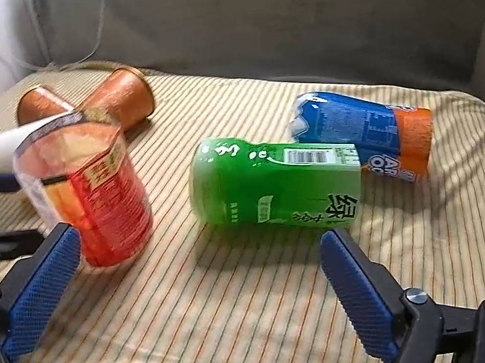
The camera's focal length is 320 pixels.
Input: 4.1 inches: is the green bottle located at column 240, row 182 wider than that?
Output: No
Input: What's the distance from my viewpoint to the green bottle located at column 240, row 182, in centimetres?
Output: Roughly 20.3 centimetres
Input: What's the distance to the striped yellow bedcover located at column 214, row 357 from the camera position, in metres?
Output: Roughly 0.156 metres
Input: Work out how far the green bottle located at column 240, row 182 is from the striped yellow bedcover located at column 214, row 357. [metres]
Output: Roughly 0.114 metres
